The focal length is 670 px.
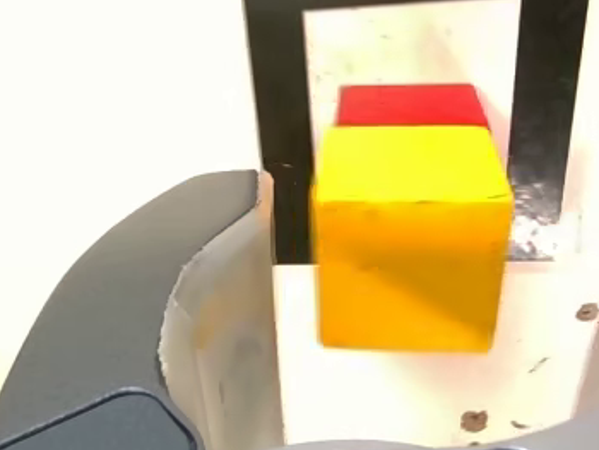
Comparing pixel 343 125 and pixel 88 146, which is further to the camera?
pixel 88 146

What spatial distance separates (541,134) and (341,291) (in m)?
0.101

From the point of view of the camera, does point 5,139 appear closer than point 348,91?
No

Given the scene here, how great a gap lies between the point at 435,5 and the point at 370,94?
1.21 inches

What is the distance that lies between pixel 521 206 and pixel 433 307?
3.58 inches

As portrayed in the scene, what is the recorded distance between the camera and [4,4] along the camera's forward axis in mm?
204

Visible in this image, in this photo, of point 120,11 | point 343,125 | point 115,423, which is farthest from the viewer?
point 120,11

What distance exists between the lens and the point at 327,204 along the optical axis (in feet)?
0.453

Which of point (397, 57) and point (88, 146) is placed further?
point (88, 146)

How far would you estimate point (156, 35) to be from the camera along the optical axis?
0.674 feet

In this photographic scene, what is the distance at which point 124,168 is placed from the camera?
0.752 ft

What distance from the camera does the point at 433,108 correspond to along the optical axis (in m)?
0.190

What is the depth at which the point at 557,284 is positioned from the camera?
0.238 m

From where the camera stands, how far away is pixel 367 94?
0.670ft

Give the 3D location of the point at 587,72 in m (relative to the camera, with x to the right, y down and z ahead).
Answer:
(0.085, -0.045, 0.201)

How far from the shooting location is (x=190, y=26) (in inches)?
8.01

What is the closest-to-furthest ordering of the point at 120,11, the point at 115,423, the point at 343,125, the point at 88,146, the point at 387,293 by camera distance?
1. the point at 115,423
2. the point at 387,293
3. the point at 343,125
4. the point at 120,11
5. the point at 88,146

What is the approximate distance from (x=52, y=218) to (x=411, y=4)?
0.145 meters

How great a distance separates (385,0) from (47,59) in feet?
0.354

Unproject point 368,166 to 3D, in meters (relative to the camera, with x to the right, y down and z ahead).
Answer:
(0.015, -0.013, 0.150)

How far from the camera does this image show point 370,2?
196 millimetres

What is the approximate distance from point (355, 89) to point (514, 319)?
105 mm

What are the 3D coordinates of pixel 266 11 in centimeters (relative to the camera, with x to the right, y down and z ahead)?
(-1.0, -6.3, 19.9)
